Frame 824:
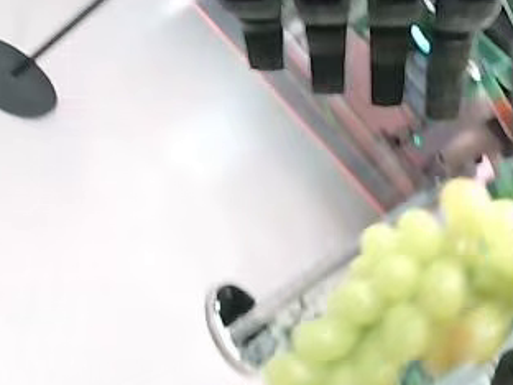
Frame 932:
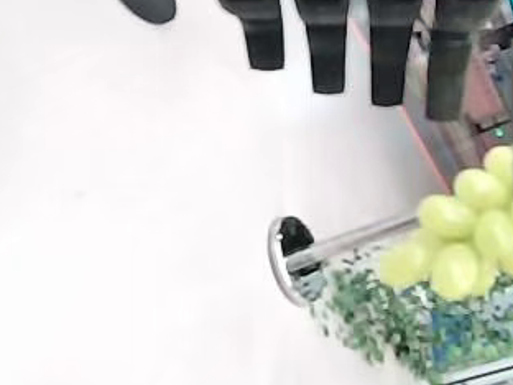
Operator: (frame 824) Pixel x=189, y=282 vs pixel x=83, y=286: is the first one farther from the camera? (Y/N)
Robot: Y
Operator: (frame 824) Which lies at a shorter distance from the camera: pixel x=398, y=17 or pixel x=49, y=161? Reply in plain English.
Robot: Pixel x=398, y=17, I think.
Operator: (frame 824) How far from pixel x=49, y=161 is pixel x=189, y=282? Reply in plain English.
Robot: Looks like 0.49 meters.
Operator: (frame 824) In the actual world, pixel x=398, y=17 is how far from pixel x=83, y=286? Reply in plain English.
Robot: Around 1.18 meters, point to point.
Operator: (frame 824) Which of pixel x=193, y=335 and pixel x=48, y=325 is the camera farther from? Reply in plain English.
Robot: I think pixel x=193, y=335.
